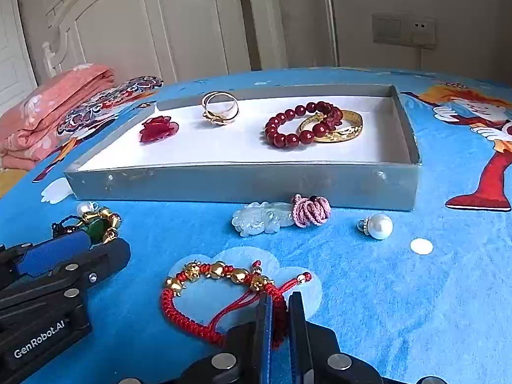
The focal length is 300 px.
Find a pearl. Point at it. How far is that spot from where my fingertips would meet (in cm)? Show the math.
Where the fingertips would meet: pixel (280, 312), depth ~ 12.9 cm
Pearl: pixel (379, 227), depth ~ 15.3 cm
Forward = object depth - fingertip depth = 15.3 - 12.9 = 2.4 cm
Right of the fingertips ~ 5.2 cm
Down from the fingertips ~ -3.8 cm
Distance = sqrt(forward**2 + right**2 + down**2) = sqrt(2.4**2 + 5.2**2 + (-3.8)**2) = 6.9 cm
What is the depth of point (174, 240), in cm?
18.1
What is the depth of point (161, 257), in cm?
17.1
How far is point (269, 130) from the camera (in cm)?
25.9
